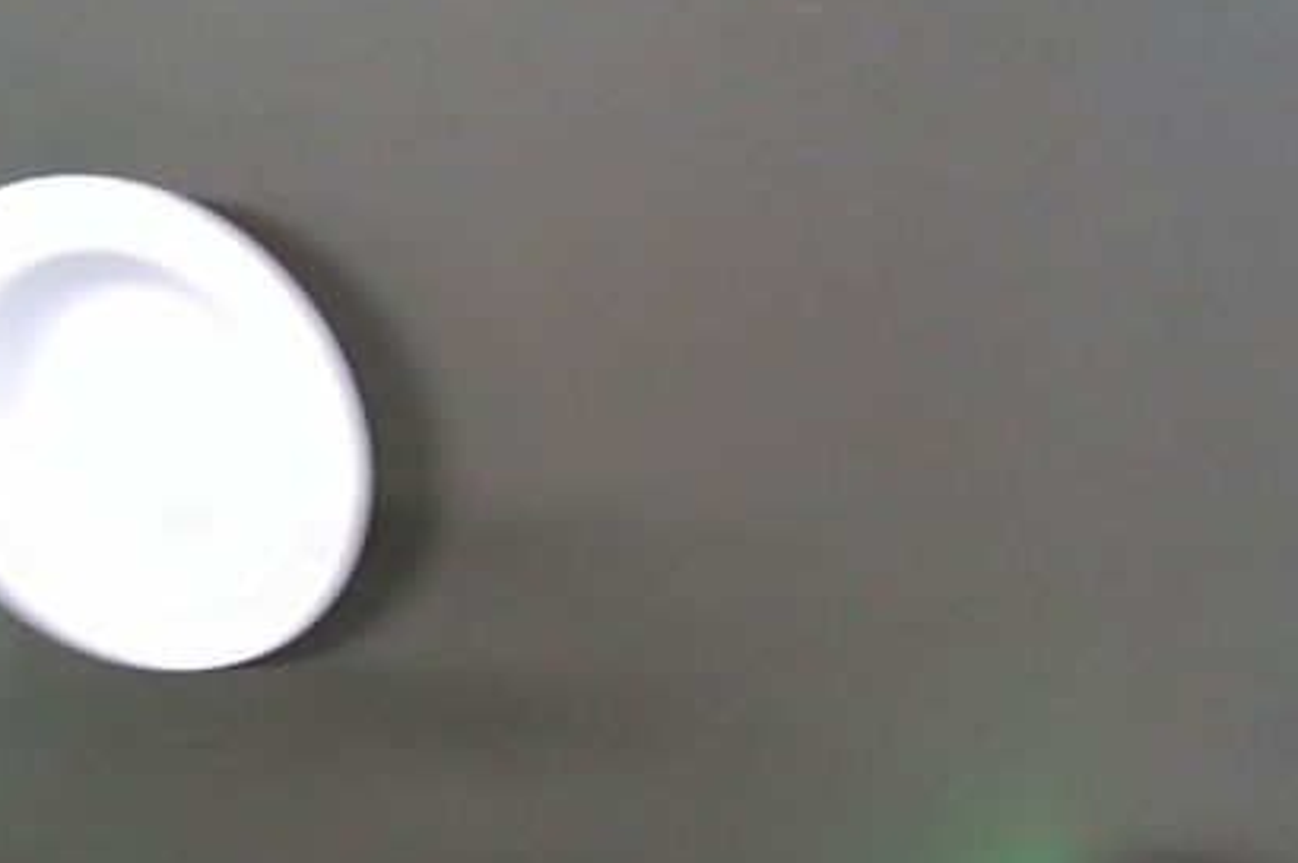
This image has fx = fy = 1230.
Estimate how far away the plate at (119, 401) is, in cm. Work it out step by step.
Actual span ≈ 21.9 cm
Edge pixels: (8, 185), (245, 659)
Span in pixels = √((245 - 8)² + (659 - 185)²) = 530 px
Depth = focal length × actual span / span in pixels = 1230 × 21.9 / 530 = 50.8 cm
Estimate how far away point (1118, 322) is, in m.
0.460
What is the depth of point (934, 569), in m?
0.510
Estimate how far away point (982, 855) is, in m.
0.555
